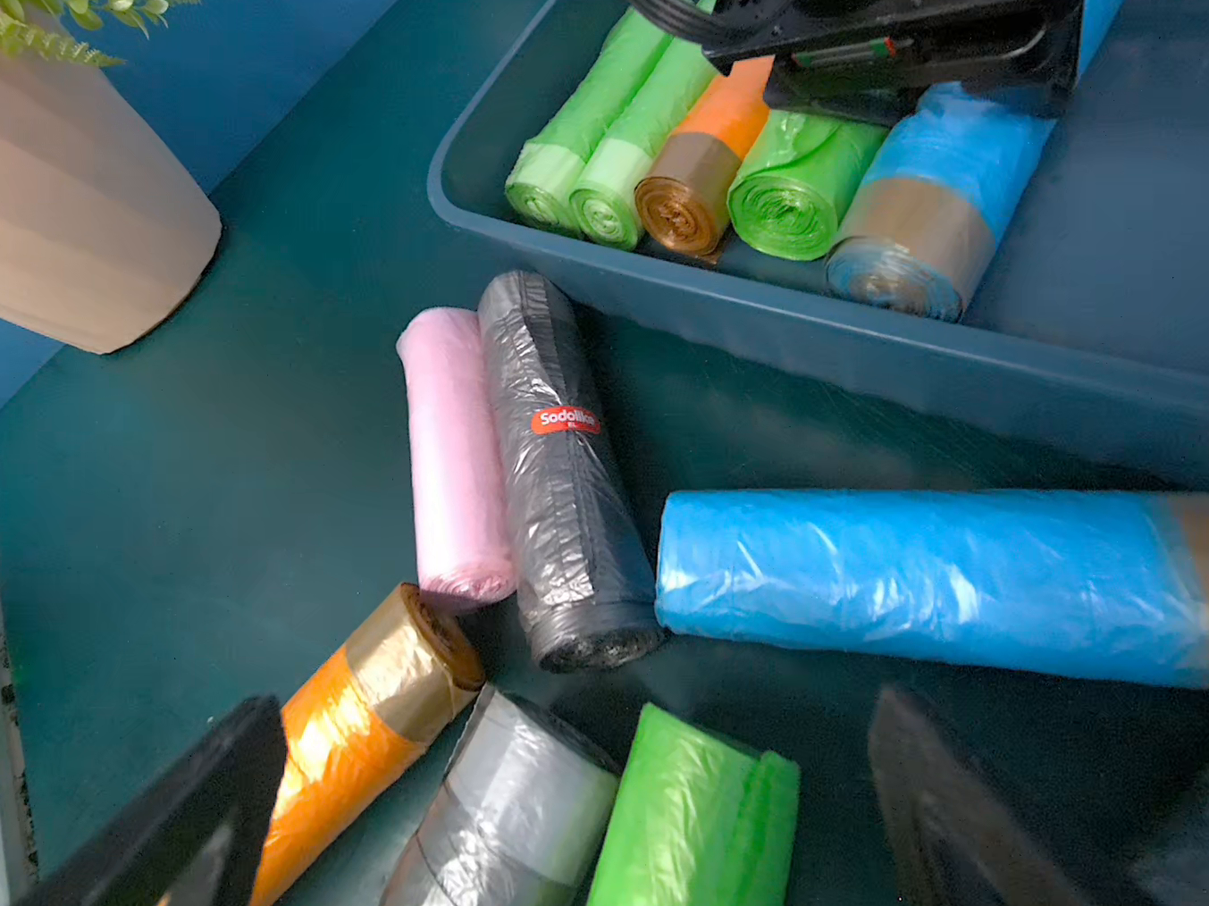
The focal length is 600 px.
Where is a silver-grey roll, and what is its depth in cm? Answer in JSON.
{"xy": [501, 826], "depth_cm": 16.6}
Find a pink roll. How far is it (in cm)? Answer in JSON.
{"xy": [455, 456], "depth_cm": 24.9}
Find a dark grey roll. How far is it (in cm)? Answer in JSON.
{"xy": [562, 464], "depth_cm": 21.6}
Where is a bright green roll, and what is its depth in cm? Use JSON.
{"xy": [798, 181], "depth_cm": 22.5}
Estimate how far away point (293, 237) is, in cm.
48.1
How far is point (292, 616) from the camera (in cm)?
28.6
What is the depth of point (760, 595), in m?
0.17
